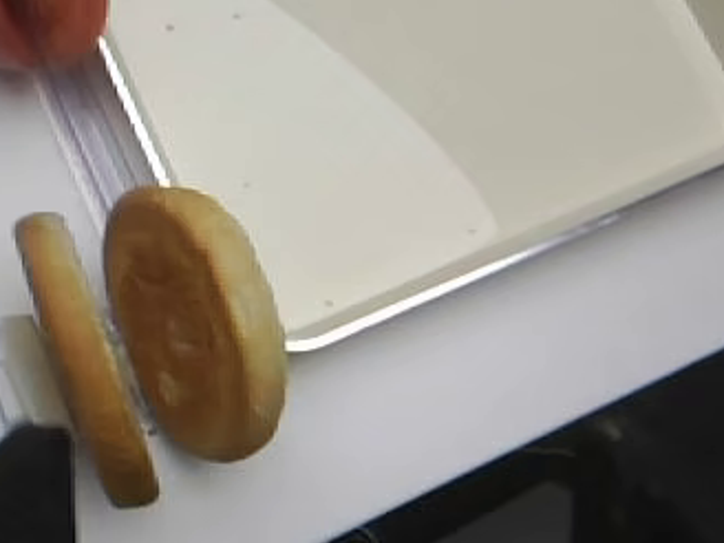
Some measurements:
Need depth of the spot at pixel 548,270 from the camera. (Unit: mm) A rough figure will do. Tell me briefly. The depth is 418 mm.
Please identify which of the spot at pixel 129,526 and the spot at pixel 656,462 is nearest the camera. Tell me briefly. The spot at pixel 656,462, I think.
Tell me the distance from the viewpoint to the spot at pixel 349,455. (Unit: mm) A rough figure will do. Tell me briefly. It's roughly 381 mm from the lens.
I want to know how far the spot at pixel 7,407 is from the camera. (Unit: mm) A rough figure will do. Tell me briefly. About 313 mm.
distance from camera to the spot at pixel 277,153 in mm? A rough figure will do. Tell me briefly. Depth: 399 mm.
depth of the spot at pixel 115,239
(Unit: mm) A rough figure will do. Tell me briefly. 336 mm.
